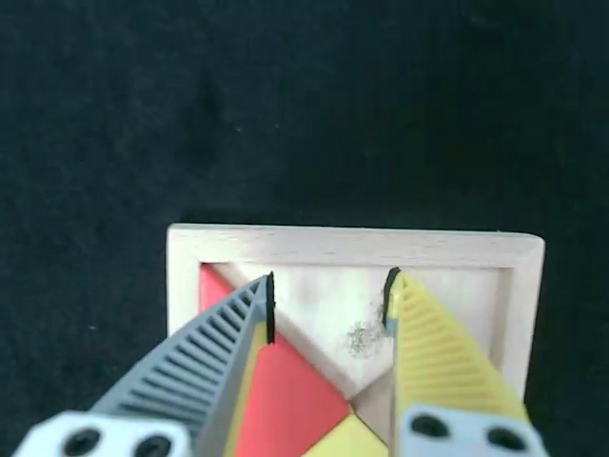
Give an estimate of the distance between the spot at (166, 113) and the square wooden tray at (352, 243).
=> About 0.067 m.
The square wooden tray at (352, 243) vs the spot at (583, 438): is the first one nearer the camera? Return a boolean.
=> True
How far does the camera sit from the spot at (552, 20)?
=> Somewhere near 0.128 m.
the spot at (166, 113) further than 0.3 m from cam
Return a boolean.
=> False
Given 0.063 m, is the spot at (371, 289) nearer the camera than that? Return a boolean.
=> False
Please estimate how far the spot at (552, 20) lies from the spot at (583, 438).
=> ~0.145 m
Depth to the spot at (194, 416), please.
=> The spot at (194, 416) sits about 0.079 m away.
Estimate the camera's range to the spot at (465, 303).
=> Its depth is about 0.141 m.
